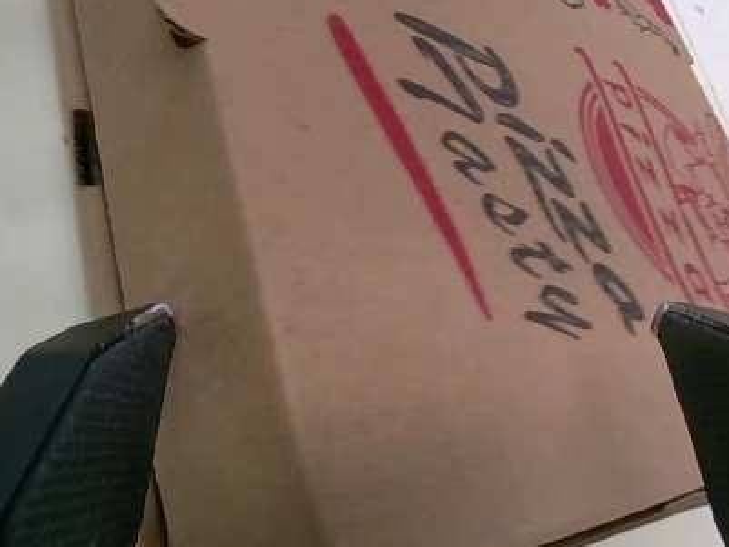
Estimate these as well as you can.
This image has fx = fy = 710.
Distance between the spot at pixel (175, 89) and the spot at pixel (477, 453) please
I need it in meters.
Estimated: 0.070 m.

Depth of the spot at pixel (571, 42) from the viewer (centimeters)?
That's 18.0 cm.

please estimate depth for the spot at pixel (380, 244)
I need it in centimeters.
Roughly 10.6 cm from the viewpoint.

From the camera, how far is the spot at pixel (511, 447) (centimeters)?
I'd estimate 10.4 cm.

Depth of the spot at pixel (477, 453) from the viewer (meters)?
About 0.099 m from the camera.

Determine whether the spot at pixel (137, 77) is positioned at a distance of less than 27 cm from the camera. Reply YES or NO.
YES

